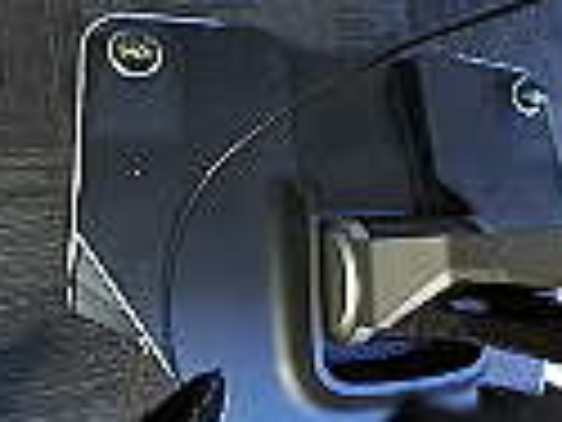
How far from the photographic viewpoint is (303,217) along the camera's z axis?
0.417m

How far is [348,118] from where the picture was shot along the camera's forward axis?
54.1cm

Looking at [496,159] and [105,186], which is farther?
[496,159]

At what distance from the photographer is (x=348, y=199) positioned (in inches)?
19.76

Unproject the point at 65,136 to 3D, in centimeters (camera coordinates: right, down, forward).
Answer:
(-34.9, -12.0, 64.7)

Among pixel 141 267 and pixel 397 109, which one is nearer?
pixel 141 267

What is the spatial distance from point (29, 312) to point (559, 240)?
2.173 ft

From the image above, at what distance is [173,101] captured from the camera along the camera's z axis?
0.431 metres

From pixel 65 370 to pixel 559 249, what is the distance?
0.650 metres

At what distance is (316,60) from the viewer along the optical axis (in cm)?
55.9

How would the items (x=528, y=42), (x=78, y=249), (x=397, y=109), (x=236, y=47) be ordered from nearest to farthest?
(x=78, y=249)
(x=236, y=47)
(x=397, y=109)
(x=528, y=42)

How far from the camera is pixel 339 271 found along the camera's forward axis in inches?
14.53

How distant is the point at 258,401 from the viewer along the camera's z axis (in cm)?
38.2

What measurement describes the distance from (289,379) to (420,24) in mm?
839

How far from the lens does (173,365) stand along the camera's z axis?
36.7cm

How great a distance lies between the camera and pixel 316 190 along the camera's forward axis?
0.489m

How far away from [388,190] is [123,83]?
13.35 inches

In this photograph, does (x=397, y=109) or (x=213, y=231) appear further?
(x=397, y=109)

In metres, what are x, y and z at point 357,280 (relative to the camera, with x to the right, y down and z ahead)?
(0.066, 0.061, 0.350)

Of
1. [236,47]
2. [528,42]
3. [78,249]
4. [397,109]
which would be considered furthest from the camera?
[528,42]

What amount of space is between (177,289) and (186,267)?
23mm

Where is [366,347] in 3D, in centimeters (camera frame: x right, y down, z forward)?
(9.7, 15.5, 45.4)

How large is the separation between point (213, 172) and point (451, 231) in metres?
0.250
